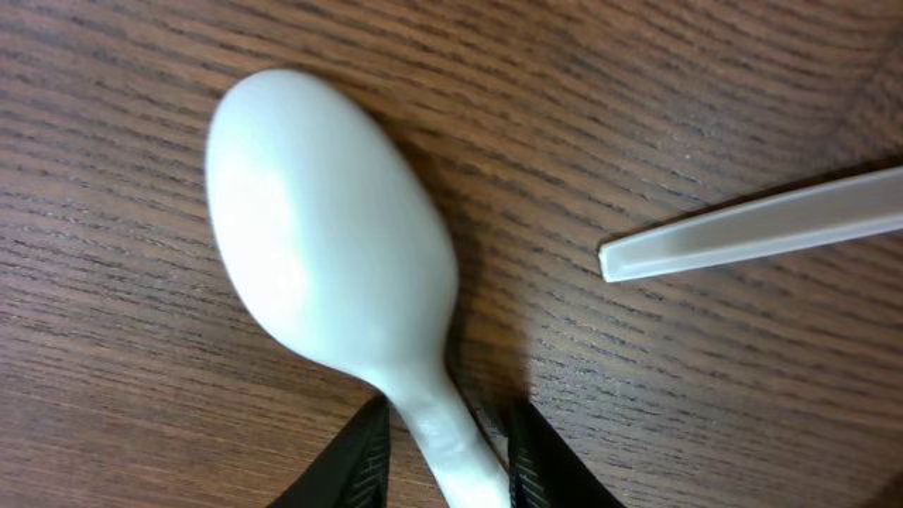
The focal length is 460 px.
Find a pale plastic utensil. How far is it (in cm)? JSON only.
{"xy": [333, 242], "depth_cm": 6.7}
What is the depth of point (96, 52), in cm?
6.4
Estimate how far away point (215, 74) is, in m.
0.066
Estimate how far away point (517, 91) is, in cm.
6.8
